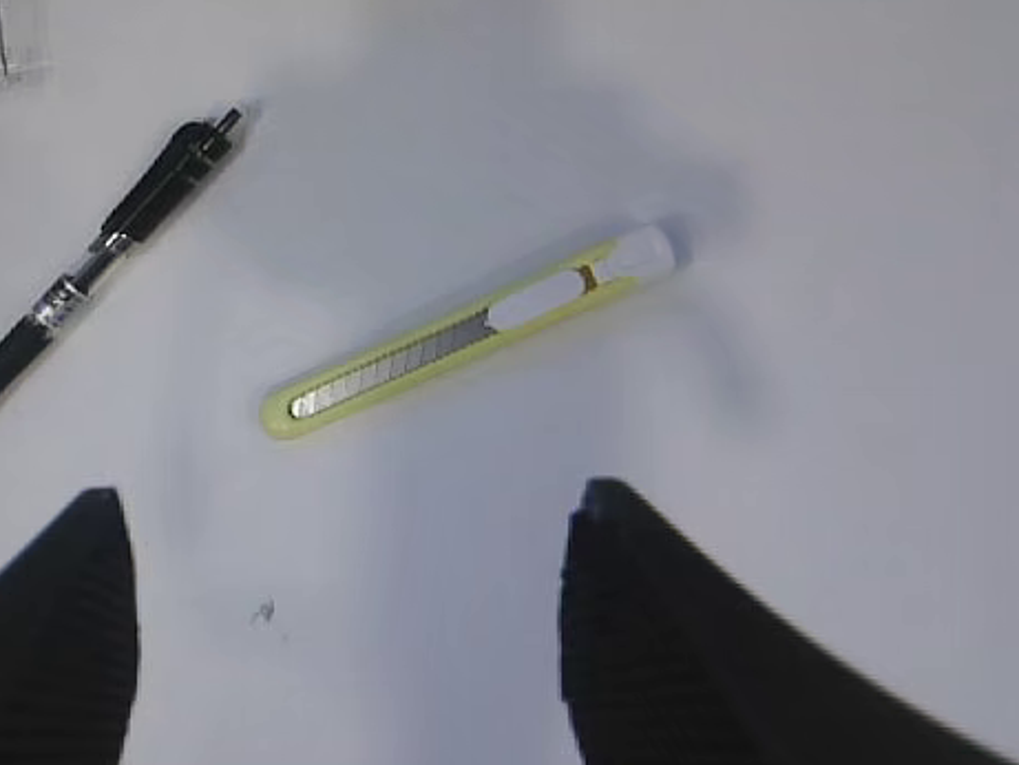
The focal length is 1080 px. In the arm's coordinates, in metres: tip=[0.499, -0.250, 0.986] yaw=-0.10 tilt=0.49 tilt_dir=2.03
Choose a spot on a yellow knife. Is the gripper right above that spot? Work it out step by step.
Yellow knife: at (476, 330)
Going straight down, the gripper lands at: (514, 362)
Offset right in the image ≈ -0.010 m
Offset up in the image ≈ 0.009 m
Image right, in the arm's axes = (cos(yaw), sin(yaw)) = (cos(-0.10), sin(-0.10)) = (0.995, -0.100)
Image up, in the arm's axes = (-sin(yaw), cos(yaw)) = (0.100, 0.995)
Move = offset right * image right + offset up * image up = -0.010 * (0.995, -0.100) + 0.009 * (0.100, 0.995) = (-0.009, 0.010) m
New position = tip + move = (0.499, -0.250) + (-0.009, 0.010) = (0.490, -0.240) m
Length of the move = sqrt((-0.009)^2 + 0.010^2) = 0.013 m
Lined up (within 0.02 m)? 0.013 < 0.02, so yes
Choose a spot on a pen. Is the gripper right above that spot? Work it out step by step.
Pen: at (82, 275)
Going straight down, the gripper lands at: (514, 362)
Offset right in the image ≈ -0.133 m
Offset up in the image ≈ 0.025 m
Image right, in the arm's axes = (cos(yaw), sin(yaw)) = (cos(-0.10), sin(-0.10)) = (0.995, -0.100)
Image up, in the arm's axes = (-sin(yaw), cos(yaw)) = (0.100, 0.995)
Move = offset right * image right + offset up * image up = -0.133 * (0.995, -0.100) + 0.025 * (0.100, 0.995) = (-0.130, 0.038) m
New position = tip + move = (0.499, -0.250) + (-0.130, 0.038) = (0.369, -0.212) m
Length of the move = sqrt((-0.130)^2 + 0.038^2) = 0.135 m
Lined up (within 0.02 m)? 0.135 >= 0.02, so no
